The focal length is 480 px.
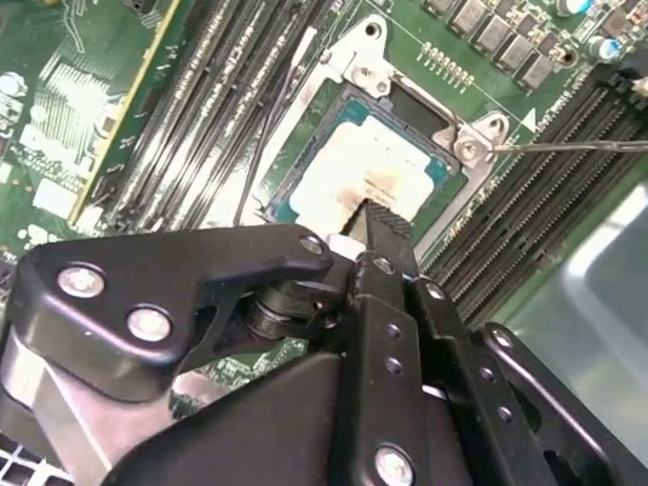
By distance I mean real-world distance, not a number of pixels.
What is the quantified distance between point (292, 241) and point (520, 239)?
119 mm

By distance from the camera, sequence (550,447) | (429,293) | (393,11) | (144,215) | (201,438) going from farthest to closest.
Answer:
(144,215) → (393,11) → (429,293) → (550,447) → (201,438)

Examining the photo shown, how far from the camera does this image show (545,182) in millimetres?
182

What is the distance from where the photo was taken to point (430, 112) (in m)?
0.17

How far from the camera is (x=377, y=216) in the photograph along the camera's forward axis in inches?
6.29

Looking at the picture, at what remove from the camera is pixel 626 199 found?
0.19 meters

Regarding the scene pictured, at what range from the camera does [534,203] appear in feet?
0.61

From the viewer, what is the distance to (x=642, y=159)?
0.590 feet

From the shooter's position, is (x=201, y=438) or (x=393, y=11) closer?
(x=201, y=438)

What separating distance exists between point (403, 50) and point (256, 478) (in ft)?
0.48

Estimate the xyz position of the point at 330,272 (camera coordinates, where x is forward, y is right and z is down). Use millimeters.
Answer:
(121, 2, 7)

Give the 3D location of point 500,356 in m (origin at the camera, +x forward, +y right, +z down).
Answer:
(0.113, 0.043, 0.027)

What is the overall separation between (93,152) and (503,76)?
0.15 meters

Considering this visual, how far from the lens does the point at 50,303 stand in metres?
0.07

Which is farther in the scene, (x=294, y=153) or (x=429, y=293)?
(x=294, y=153)

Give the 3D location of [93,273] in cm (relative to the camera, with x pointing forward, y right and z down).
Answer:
(7.5, -3.6, 0.5)

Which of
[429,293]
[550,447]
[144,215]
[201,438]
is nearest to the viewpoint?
[201,438]

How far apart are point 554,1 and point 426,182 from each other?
7.3 centimetres

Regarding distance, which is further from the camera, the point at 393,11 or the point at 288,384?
the point at 393,11

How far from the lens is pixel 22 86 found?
17.0cm

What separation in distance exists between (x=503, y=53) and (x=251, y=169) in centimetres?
9.7

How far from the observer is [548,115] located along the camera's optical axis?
0.17 meters

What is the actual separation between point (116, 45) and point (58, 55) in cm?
2.0
